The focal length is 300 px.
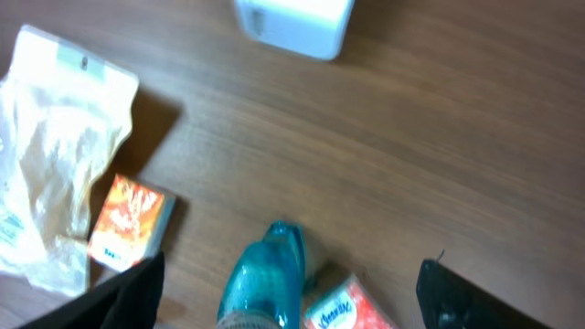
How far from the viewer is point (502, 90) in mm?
257

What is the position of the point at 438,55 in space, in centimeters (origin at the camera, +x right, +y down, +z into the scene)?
(13.4, -9.8, 26.5)

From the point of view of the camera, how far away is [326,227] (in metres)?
0.261

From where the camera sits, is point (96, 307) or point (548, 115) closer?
point (96, 307)

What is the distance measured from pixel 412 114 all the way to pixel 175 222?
0.776ft

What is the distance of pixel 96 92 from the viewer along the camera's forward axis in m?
0.268

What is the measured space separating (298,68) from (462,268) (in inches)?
8.89

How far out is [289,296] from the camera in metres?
0.134

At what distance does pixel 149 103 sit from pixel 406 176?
0.250m

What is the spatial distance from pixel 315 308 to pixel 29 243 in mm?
248

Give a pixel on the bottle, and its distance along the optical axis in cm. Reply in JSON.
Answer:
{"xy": [270, 280], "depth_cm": 13.2}

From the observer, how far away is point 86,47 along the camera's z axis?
298 millimetres

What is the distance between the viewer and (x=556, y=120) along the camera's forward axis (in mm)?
251

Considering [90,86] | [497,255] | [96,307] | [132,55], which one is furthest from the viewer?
[132,55]

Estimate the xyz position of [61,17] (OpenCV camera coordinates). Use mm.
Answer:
(-236, -151, 304)

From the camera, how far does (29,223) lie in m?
0.252

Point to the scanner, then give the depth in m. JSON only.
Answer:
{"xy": [294, 22], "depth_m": 0.232}

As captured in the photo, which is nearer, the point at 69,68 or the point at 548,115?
the point at 548,115

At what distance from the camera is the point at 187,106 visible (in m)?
0.283
